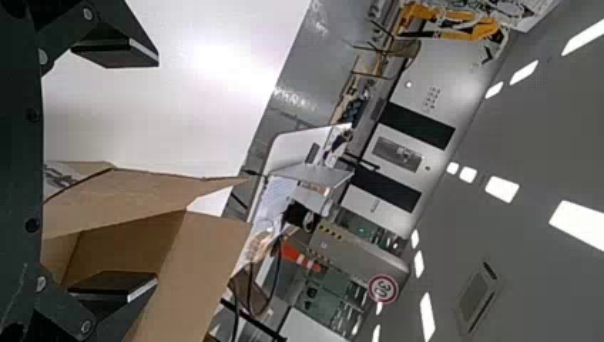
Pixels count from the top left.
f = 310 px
(1) Is the separation between the spot at x=532, y=294 and the camera under 4 m? Write 1 for yes and 0 for no.
Solution: 1
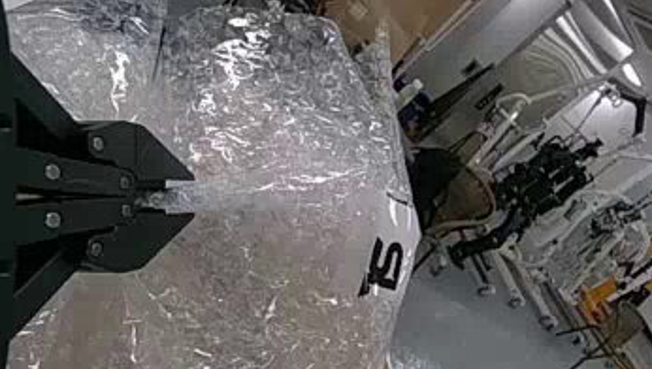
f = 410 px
(2) Is the separation between the spot at x=441, y=14 and the camera under 5 m? Write 1 for yes and 0 for no.
Solution: 1
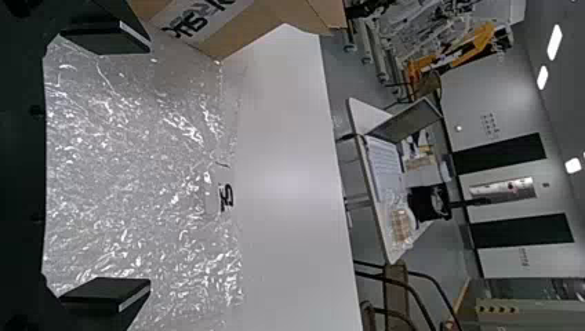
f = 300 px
(3) Is the separation between the spot at x=402, y=153 and the camera under 0.7 m? Write 1 for yes and 0 for no.
Solution: 0
